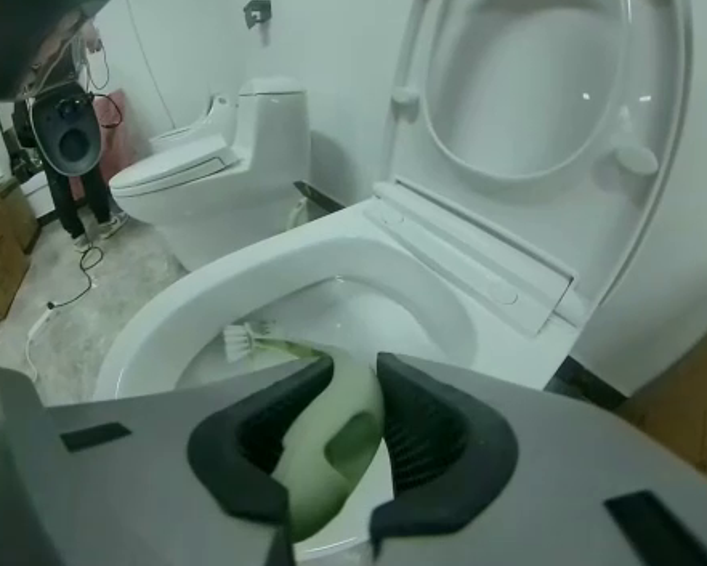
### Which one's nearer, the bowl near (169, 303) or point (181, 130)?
the bowl near (169, 303)

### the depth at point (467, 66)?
about 24.1 centimeters

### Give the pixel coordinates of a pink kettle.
I can't tell, because I don't see any pink kettle.

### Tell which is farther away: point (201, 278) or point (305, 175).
point (305, 175)

